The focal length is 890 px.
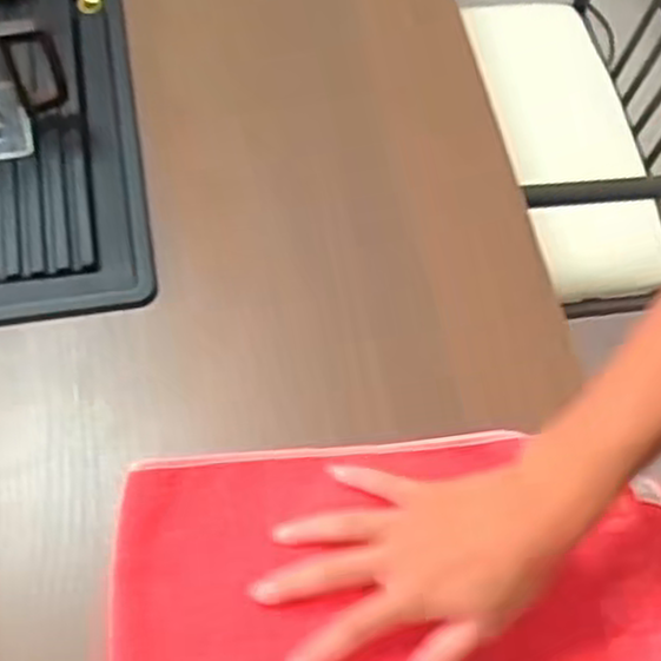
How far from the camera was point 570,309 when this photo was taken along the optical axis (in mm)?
1036

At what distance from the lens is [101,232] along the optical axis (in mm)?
672

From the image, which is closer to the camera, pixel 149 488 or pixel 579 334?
pixel 149 488

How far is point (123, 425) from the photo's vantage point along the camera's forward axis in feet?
1.94

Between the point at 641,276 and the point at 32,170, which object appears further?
the point at 641,276

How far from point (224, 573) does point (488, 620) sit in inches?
6.35

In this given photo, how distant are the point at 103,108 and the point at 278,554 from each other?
42.1 cm

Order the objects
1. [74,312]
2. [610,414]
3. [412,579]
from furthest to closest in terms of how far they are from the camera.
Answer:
[74,312]
[412,579]
[610,414]

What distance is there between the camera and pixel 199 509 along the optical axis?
547mm

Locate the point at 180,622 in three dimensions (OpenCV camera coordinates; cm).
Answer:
(-8.8, 17.3, 51.3)

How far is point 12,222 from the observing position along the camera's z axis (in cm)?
67.0

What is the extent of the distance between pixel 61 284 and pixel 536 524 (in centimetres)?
38.1

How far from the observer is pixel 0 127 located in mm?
704

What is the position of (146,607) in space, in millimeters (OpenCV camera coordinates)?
(-109, 165, 517)

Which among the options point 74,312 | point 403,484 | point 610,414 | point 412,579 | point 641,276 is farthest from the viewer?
point 641,276

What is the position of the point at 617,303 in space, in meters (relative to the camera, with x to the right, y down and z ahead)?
(0.328, -0.030, 1.029)

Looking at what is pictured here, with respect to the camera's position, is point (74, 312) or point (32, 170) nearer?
point (74, 312)

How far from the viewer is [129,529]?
21.21 inches

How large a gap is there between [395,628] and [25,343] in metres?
0.33

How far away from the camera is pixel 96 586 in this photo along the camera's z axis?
22.16 inches

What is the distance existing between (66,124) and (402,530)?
1.410 ft

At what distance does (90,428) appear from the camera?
58.6 cm

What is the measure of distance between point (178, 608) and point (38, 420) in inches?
6.49
